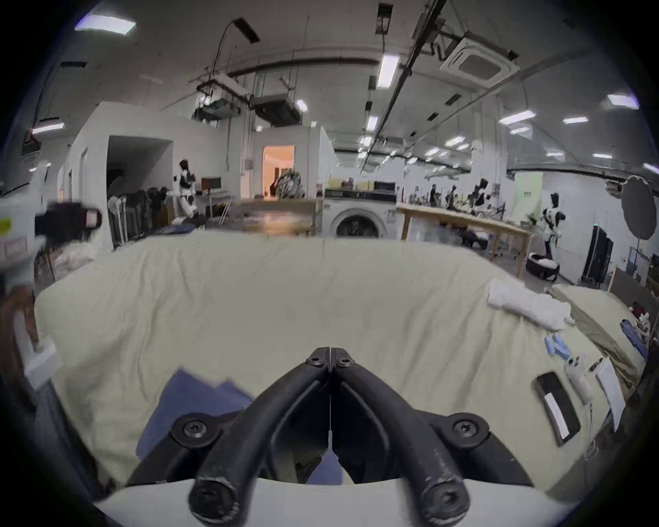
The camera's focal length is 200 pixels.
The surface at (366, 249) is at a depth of 84.4 centimeters.
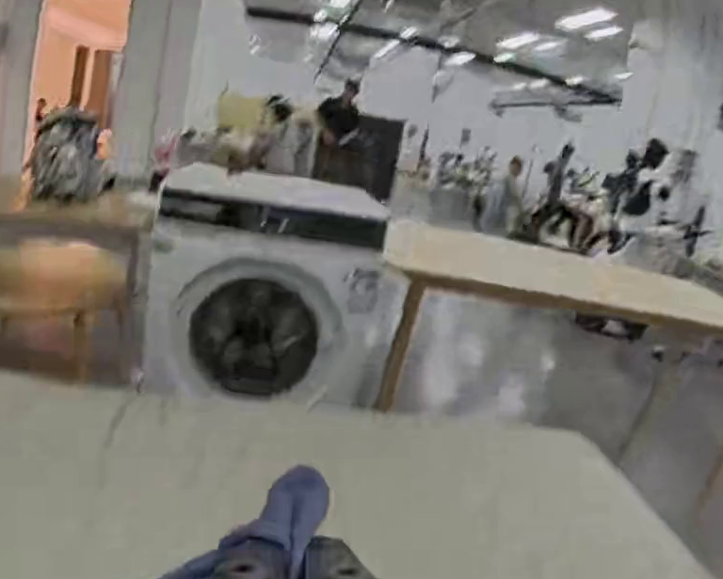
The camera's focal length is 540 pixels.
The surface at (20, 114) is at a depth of 530.1 centimeters.
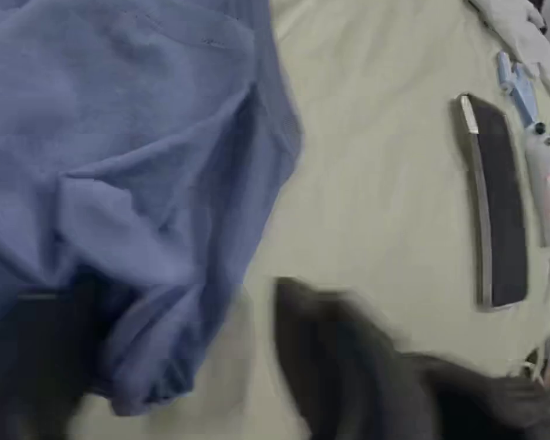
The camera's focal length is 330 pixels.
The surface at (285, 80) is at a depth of 16.4 centimeters.
